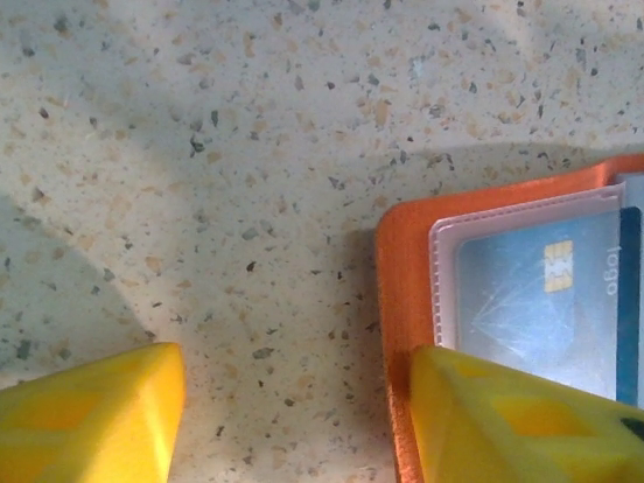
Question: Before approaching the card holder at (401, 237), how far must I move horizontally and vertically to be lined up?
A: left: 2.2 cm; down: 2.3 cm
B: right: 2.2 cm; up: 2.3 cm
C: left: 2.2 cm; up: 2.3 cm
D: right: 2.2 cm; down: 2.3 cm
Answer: B

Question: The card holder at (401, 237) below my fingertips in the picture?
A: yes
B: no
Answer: B

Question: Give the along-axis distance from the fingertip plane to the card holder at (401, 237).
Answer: 1.4 cm.

